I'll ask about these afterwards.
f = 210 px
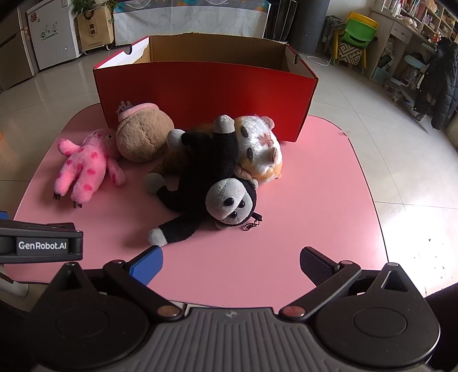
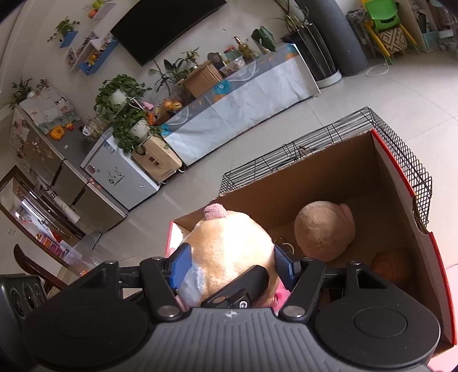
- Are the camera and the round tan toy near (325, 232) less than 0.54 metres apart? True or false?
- True
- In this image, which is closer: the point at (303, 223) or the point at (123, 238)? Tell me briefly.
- The point at (303, 223), by the look of it.
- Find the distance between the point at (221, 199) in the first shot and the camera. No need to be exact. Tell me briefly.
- Approximately 0.20 metres.
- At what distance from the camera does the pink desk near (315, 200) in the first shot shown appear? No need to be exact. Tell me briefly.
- 0.28 metres or so.
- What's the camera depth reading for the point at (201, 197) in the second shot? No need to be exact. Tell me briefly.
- 1.26 metres or so.
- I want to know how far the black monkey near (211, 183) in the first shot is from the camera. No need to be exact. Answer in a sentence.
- It's about 0.21 metres away.
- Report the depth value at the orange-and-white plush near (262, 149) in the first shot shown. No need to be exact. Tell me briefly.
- 0.21 metres, roughly.
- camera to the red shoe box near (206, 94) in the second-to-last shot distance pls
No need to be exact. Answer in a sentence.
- The depth is 0.27 metres.
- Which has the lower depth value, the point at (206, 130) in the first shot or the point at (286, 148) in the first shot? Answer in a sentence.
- The point at (206, 130) in the first shot is closest.
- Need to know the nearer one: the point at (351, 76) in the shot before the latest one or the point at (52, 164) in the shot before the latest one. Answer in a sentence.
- That's the point at (52, 164) in the shot before the latest one.
